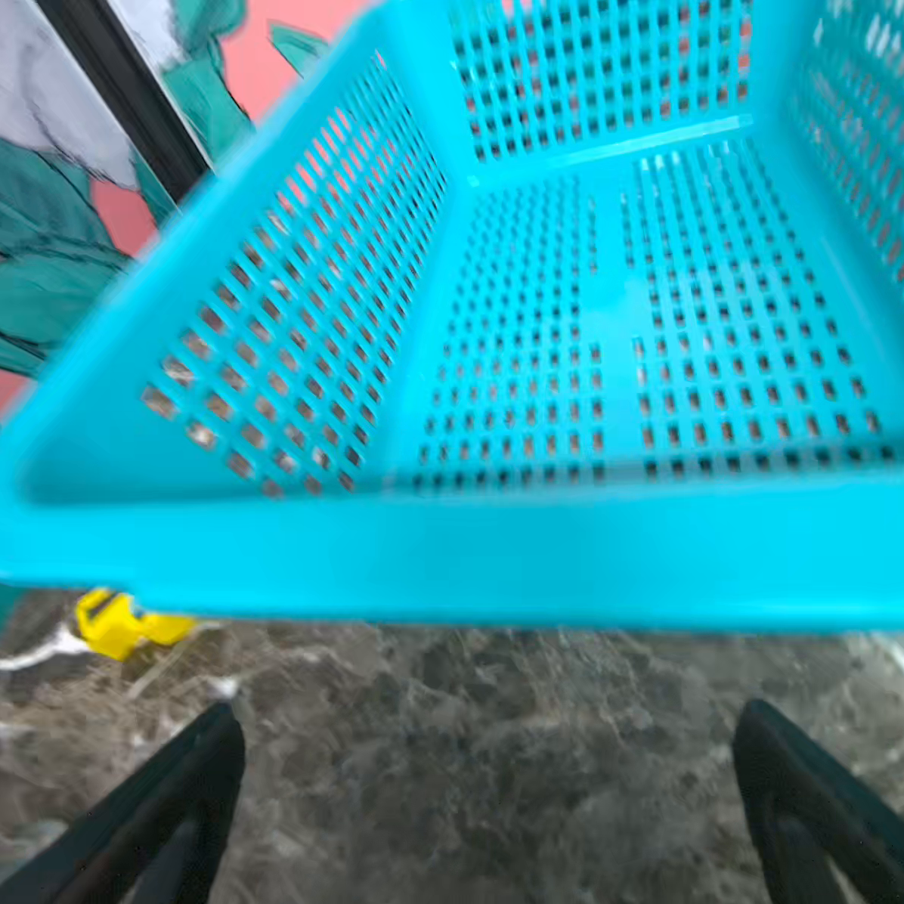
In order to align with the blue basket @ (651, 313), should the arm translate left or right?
Right
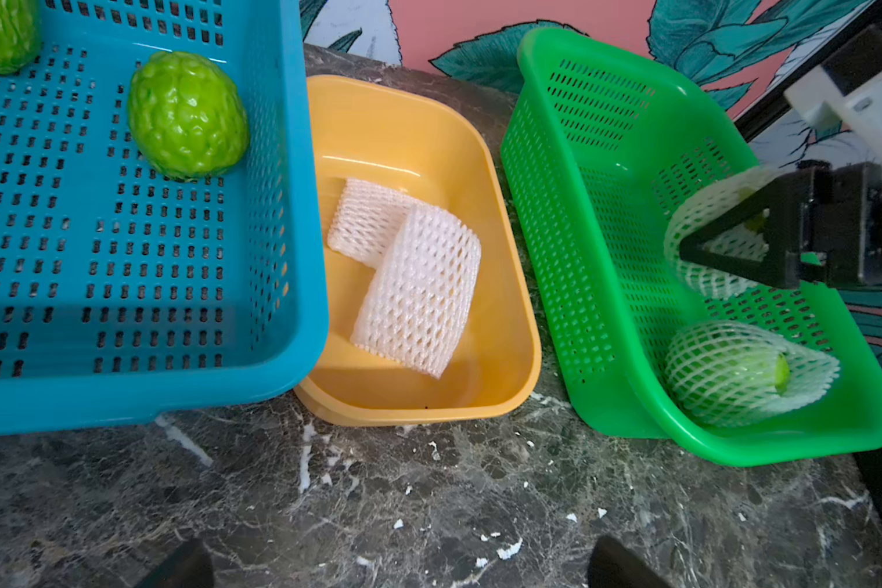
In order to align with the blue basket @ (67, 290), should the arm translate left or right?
Left
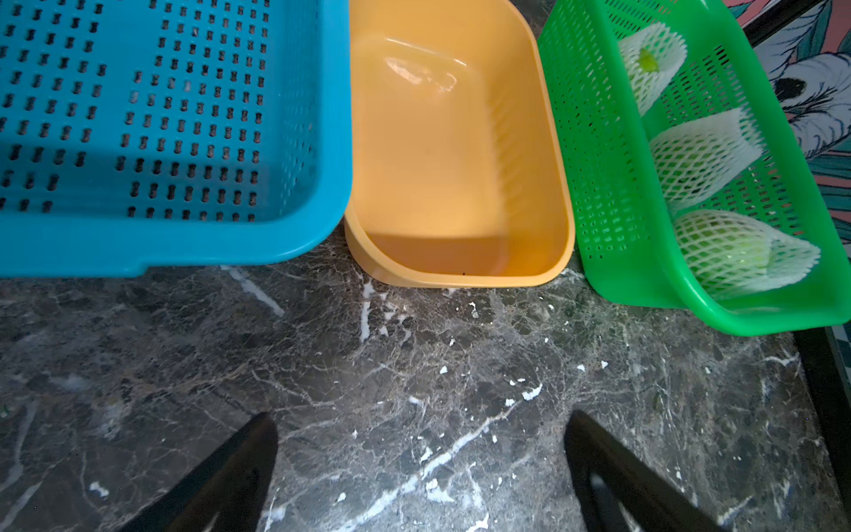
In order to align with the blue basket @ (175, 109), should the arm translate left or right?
Left
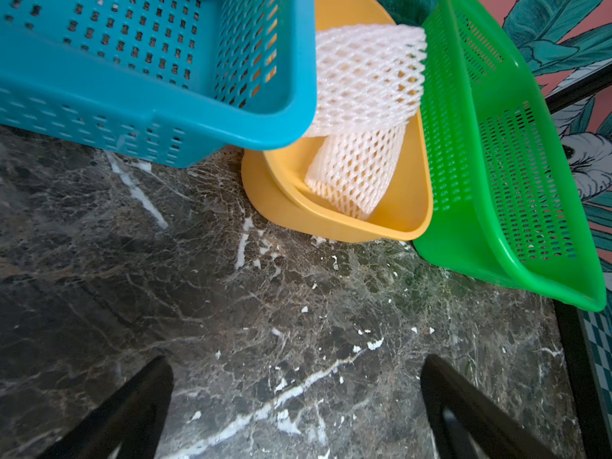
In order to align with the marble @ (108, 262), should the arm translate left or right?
Left
